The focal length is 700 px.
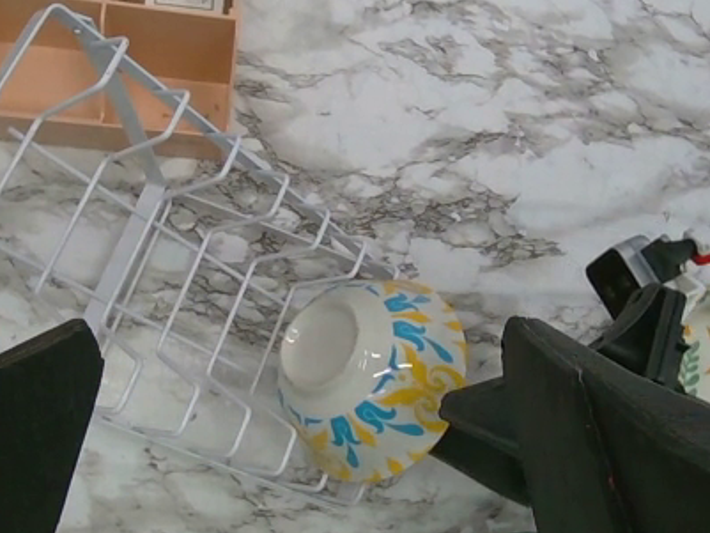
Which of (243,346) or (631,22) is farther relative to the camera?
(631,22)

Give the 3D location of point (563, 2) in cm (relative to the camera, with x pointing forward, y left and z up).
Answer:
(60.6, -18.3, 23.2)

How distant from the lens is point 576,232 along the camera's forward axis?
55.3 cm

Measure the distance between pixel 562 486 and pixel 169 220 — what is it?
407mm

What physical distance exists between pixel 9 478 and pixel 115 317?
14.22 inches

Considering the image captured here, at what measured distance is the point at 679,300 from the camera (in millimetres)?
331

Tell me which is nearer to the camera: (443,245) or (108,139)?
(108,139)

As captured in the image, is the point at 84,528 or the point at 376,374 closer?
the point at 376,374

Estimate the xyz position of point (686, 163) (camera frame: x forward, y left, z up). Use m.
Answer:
(0.594, -0.282, 0.088)

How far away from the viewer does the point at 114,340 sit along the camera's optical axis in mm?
450

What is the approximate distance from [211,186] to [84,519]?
9.18 inches

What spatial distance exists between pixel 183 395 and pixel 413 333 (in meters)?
0.179

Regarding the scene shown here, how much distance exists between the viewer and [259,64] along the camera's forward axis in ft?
1.724

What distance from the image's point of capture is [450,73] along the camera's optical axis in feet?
1.844

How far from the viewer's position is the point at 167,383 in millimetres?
457

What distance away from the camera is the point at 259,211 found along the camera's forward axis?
49.8cm

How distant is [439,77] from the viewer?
0.559 meters

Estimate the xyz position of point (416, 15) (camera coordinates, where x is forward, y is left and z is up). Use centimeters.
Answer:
(56.9, -5.1, 20.8)

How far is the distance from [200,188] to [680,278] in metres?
0.307

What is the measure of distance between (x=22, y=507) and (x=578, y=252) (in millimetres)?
495

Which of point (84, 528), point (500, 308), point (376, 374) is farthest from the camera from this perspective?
point (500, 308)

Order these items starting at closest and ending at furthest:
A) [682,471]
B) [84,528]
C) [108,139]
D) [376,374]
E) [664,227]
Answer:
[682,471] → [376,374] → [84,528] → [108,139] → [664,227]

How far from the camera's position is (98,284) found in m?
0.460
